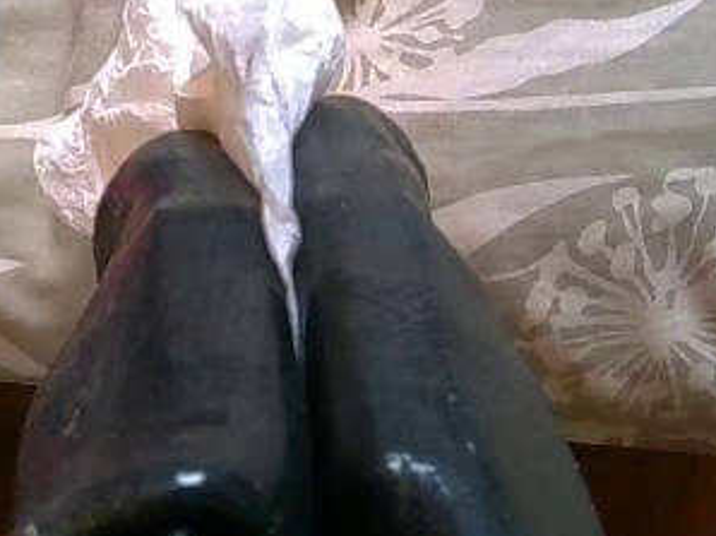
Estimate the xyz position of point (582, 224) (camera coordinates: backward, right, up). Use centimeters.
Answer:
(-22.1, 5.0, 1.0)

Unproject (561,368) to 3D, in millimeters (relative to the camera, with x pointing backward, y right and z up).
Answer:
(-238, 48, -24)

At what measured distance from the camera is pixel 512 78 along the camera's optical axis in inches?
8.41

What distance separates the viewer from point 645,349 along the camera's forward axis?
0.241 meters

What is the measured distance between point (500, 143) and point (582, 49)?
0.089 feet

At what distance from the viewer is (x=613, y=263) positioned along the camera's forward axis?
0.225 metres

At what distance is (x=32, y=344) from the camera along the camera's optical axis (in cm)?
22.8

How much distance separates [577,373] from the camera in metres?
0.239

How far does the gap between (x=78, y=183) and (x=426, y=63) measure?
4.08 inches

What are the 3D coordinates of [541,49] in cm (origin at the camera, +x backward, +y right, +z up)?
(-21.4, 4.0, 4.8)

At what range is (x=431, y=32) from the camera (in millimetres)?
212

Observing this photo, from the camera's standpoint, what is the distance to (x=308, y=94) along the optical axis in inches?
3.55

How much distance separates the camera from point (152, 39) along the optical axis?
101 millimetres

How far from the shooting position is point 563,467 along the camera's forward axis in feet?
0.217

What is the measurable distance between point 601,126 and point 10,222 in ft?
0.435

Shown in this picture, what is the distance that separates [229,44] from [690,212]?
0.528 feet
